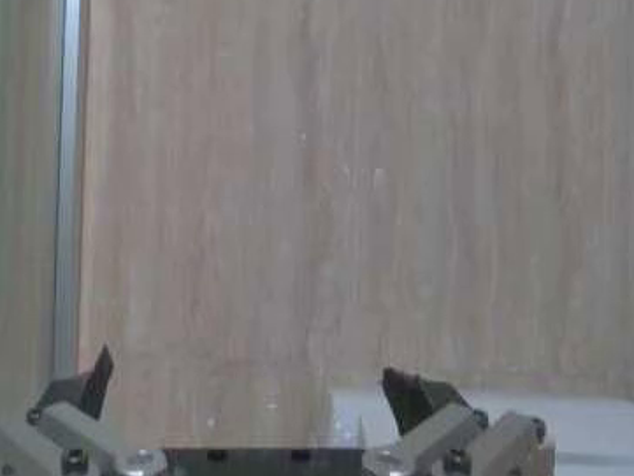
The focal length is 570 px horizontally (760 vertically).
Which is nearer to us in this shot, point (529, 380) or point (4, 44)?
Answer:
point (4, 44)
Estimate the distance between the camera and point (178, 157). Use centimetres.
Answer:
84.9 centimeters
I want to know how far point (176, 262) is from the camera. Use centimetres.
Answer:
83.7 centimeters
In this image, is point (218, 322) over 100 centimeters away from the camera?
Answer:
no
How far does point (260, 429) lie from the point of view of this shot (centimetres)?
Answer:
84.3 centimeters
